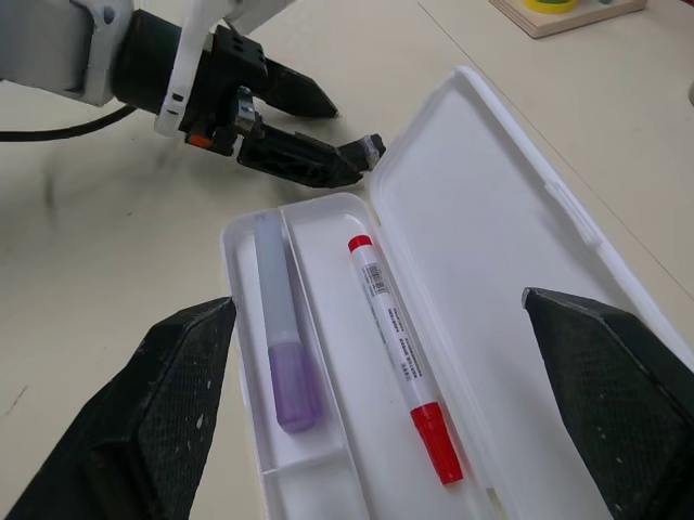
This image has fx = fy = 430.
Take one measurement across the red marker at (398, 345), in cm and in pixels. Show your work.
Real size: about 13.1 cm
Endpoints: (354, 237), (454, 481)
Apparent size = sqrt((454 - 354)^2 + (481 - 237)^2) = 264 px
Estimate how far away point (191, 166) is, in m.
0.287
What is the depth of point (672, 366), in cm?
6.4
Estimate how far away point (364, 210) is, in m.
0.263
